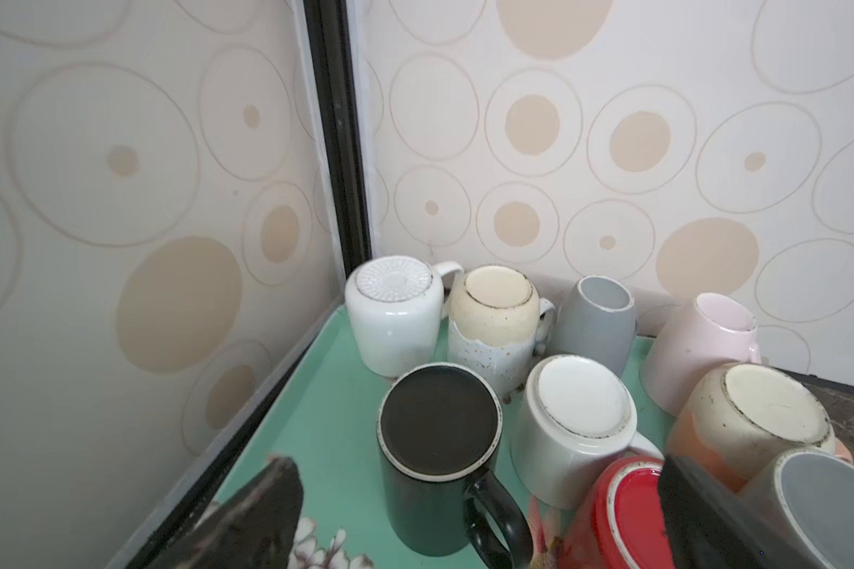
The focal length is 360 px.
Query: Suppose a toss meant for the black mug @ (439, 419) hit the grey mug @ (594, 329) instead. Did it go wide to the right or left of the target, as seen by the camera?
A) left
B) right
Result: B) right
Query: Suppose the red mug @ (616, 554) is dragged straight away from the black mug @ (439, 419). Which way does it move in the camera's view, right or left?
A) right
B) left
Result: A) right
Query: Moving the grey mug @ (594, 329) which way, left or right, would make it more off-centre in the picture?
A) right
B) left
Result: A) right
